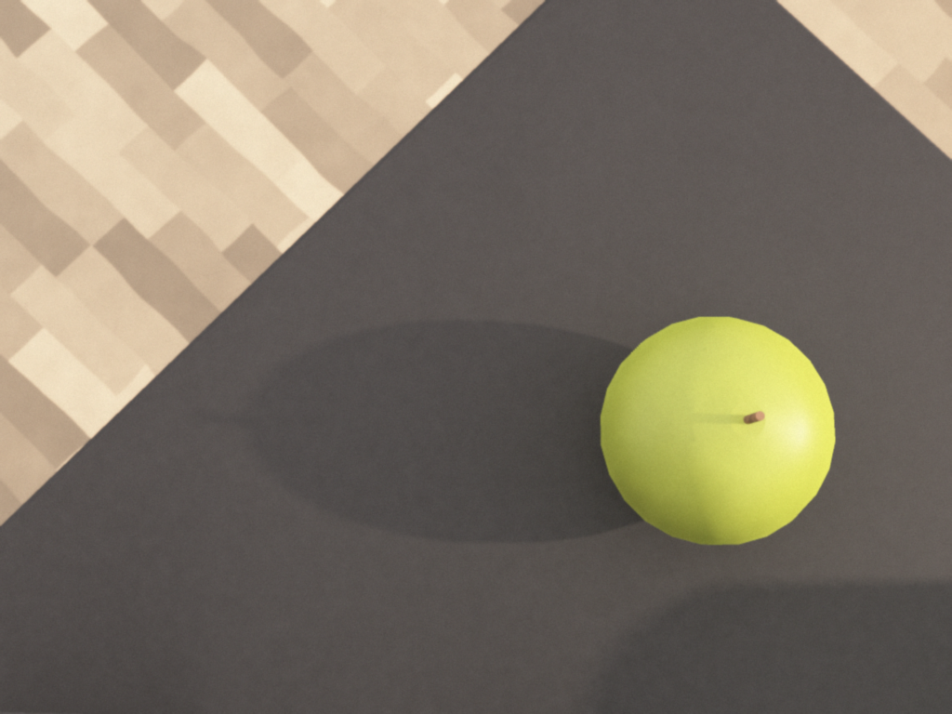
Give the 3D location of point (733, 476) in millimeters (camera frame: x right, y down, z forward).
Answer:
(68, 31, 287)

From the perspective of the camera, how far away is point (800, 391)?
0.293 metres

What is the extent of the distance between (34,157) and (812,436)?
1.045 meters

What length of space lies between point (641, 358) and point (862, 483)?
9.7 cm

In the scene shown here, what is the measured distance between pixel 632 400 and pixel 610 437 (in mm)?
14

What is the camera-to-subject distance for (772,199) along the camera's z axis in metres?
0.362

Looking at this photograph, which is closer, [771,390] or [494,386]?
[771,390]

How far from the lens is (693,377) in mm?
292

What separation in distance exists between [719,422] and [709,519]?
0.027 metres

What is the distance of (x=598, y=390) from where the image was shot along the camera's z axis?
347 mm

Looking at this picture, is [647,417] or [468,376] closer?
[647,417]

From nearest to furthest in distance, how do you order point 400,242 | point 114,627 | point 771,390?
point 771,390 < point 114,627 < point 400,242

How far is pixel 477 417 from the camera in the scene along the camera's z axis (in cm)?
34.3

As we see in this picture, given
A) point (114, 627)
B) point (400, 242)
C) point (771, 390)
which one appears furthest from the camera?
point (400, 242)

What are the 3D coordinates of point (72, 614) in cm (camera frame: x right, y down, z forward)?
(-12.1, 7.7, 32.6)

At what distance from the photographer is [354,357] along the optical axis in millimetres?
344

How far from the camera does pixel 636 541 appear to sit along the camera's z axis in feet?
1.118

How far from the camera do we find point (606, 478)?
0.343 m

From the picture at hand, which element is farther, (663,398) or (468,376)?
(468,376)

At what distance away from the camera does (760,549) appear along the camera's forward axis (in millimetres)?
343

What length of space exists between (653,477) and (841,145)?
14.7cm

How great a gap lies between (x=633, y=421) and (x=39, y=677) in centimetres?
19.0

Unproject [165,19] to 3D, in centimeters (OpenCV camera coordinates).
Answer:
(-33.6, -36.5, 118.1)
